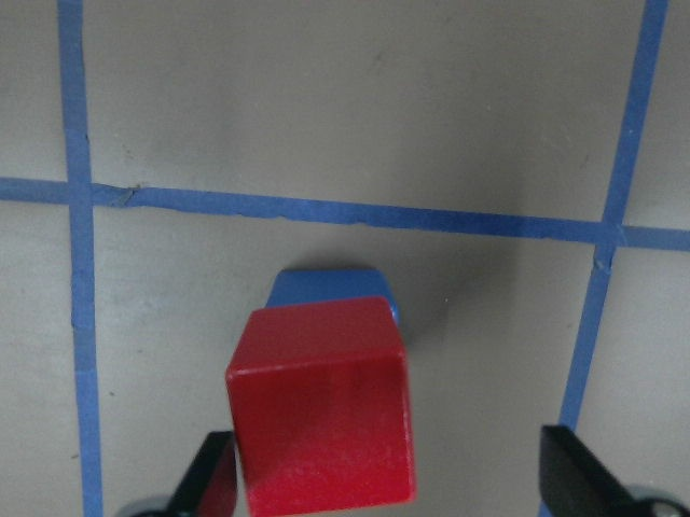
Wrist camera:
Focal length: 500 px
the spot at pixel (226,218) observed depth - 22.2 centimeters
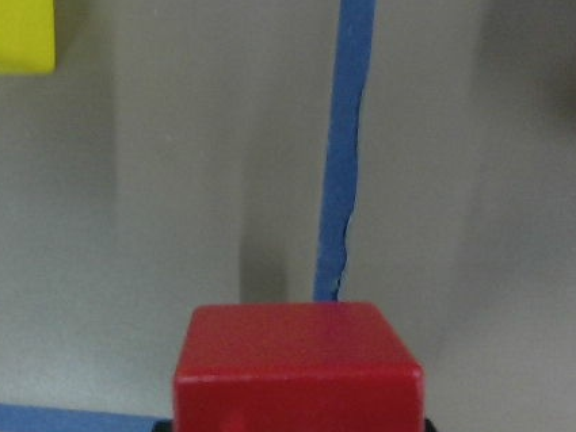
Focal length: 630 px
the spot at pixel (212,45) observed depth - 18.4 centimeters
